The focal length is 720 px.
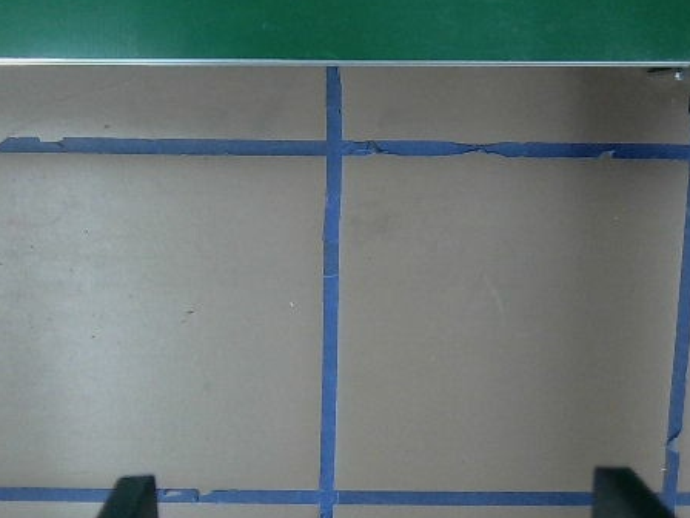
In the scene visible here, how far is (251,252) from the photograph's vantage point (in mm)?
472

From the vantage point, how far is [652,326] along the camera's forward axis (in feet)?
1.615

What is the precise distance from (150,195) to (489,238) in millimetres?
224

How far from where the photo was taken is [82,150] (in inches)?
17.93

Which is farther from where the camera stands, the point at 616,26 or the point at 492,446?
the point at 492,446

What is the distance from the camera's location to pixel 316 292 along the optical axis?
478 mm

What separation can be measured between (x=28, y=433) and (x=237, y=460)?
0.144m

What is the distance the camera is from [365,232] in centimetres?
47.3

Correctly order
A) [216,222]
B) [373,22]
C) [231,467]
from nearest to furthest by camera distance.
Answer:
1. [373,22]
2. [216,222]
3. [231,467]

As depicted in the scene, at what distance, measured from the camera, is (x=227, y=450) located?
19.50 inches

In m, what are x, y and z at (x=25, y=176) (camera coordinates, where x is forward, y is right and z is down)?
(0.457, -0.208, -0.054)

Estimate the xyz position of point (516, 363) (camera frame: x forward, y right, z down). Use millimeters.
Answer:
(493, 116, 70)

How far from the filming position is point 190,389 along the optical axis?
48.6 centimetres

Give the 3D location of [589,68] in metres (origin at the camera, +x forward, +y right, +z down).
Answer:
(0.460, 0.156, -0.122)

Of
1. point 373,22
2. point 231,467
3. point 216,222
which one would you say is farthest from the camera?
point 231,467

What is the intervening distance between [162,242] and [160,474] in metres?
0.161

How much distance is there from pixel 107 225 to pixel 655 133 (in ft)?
1.188

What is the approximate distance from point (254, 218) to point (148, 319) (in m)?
0.099

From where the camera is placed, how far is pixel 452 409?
19.55 inches

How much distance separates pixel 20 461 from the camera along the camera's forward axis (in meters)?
0.490

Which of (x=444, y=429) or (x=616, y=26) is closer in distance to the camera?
(x=616, y=26)

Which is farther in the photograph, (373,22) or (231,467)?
(231,467)

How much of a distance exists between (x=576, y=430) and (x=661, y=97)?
229 mm
